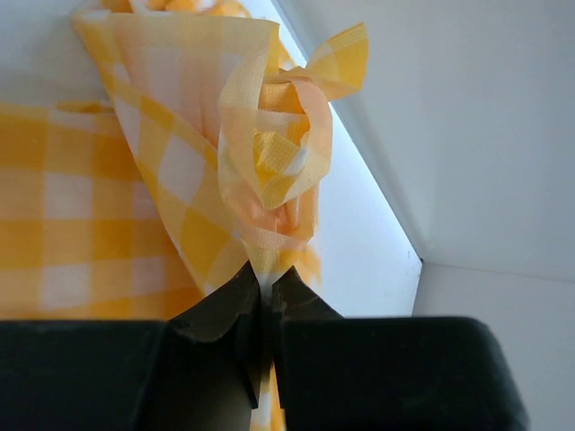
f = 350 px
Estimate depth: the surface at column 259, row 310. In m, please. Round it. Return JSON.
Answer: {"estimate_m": 0.09}
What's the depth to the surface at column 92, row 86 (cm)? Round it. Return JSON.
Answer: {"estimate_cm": 20}
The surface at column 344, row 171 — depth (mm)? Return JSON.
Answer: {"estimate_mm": 466}
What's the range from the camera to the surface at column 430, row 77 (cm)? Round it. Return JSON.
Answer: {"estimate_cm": 37}
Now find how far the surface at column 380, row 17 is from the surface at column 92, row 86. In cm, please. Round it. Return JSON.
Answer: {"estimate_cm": 27}
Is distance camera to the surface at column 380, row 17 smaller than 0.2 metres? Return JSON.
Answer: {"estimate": false}
